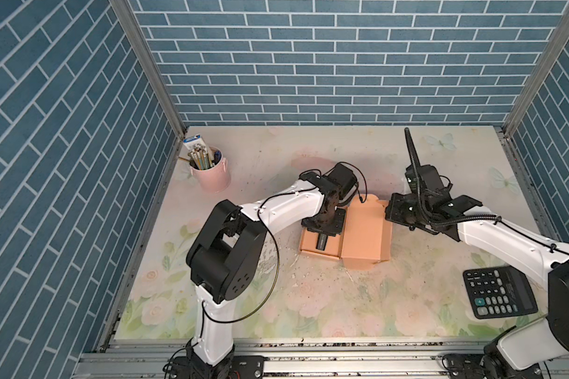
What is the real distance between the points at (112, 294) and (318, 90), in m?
0.822
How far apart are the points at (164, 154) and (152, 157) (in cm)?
8.5
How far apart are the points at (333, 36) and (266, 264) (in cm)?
66.5
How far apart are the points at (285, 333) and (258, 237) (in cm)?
42.9
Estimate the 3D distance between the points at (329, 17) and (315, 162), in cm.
45.1
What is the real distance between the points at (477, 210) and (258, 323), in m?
0.567
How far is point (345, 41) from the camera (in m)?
1.007
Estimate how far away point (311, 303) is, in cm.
85.2
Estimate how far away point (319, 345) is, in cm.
82.0
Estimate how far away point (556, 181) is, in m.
1.026
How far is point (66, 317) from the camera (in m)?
0.730
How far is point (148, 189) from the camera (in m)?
1.068
